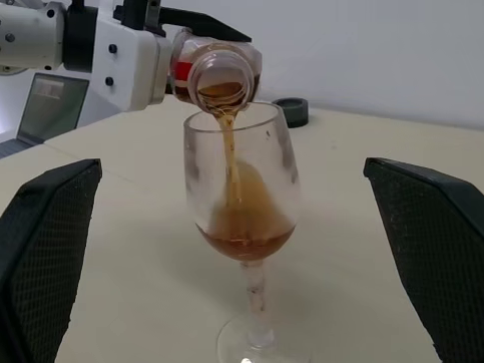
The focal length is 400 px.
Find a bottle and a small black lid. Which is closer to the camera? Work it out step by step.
Bottle: pixel (214, 73), depth ≈ 22.9 cm
Small black lid: pixel (295, 106), depth ≈ 66.7 cm
Depths: 22.9 < 66.7
Answer: bottle
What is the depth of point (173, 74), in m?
0.247
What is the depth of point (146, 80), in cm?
23.6
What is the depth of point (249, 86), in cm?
23.4
